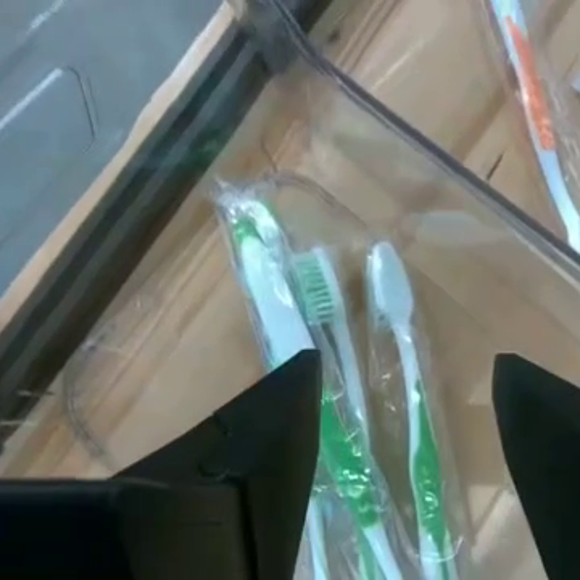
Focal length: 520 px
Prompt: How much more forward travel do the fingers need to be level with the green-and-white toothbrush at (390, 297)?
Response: 0.089 m or so.

